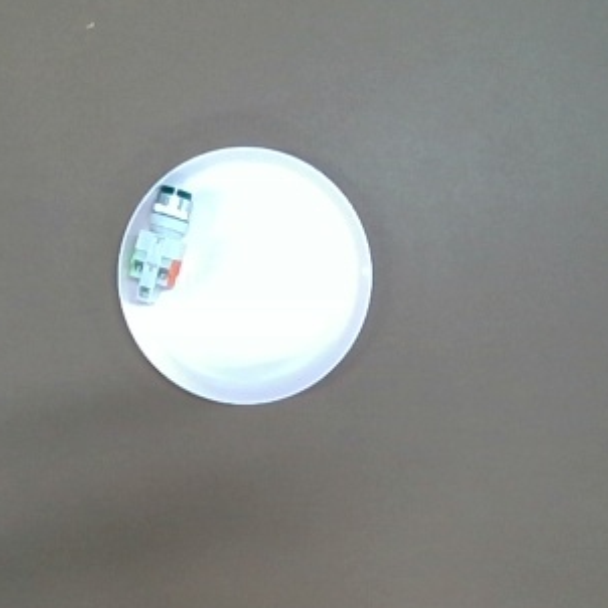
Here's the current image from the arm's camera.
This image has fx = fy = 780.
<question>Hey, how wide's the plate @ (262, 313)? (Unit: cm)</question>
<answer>About 18.4 cm.</answer>
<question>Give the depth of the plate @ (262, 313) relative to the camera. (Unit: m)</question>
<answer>About 0.584 m.</answer>
